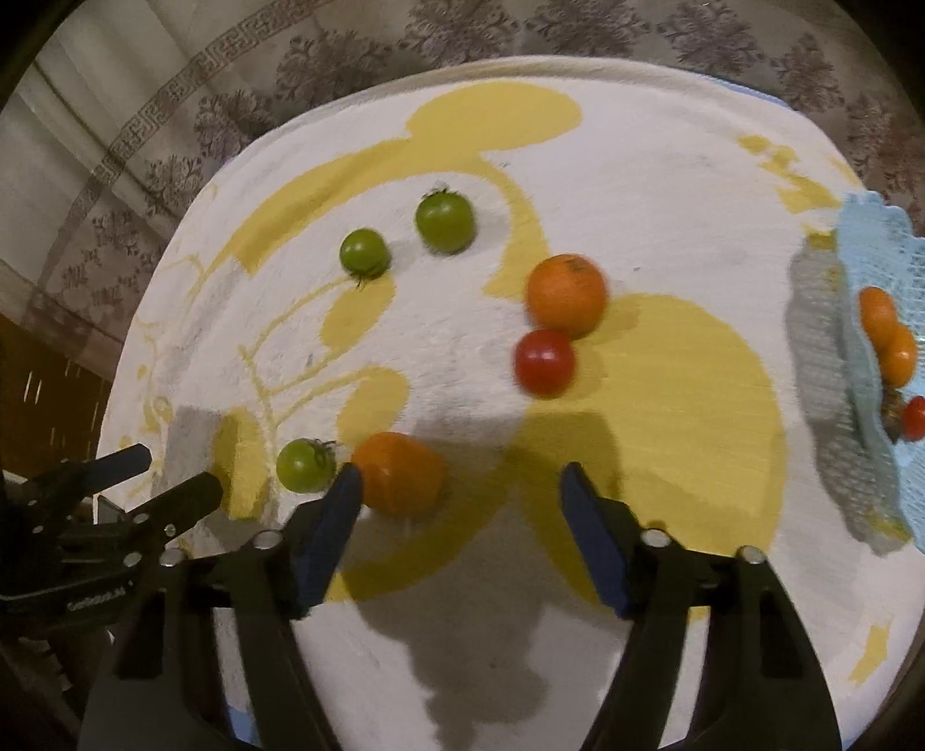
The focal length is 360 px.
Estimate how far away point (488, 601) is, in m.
0.136
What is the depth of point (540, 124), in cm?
21.9
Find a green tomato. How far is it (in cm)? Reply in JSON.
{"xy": [444, 217], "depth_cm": 17.8}
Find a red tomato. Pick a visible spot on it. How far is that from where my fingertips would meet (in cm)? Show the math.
Where the fingertips would meet: at (461, 476), depth ~ 12.9 cm
Red tomato: at (544, 356), depth ~ 14.3 cm
Forward = object depth - fingertip depth = 14.3 - 12.9 = 1.4 cm
Right of the fingertips ~ 3.4 cm
Down from the fingertips ~ -4.6 cm
Total distance = sqrt(forward**2 + right**2 + down**2) = sqrt(1.4**2 + 3.4**2 + (-4.6)**2) = 5.9 cm
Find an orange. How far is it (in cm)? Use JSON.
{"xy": [566, 290], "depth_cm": 14.1}
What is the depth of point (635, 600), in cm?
6.1
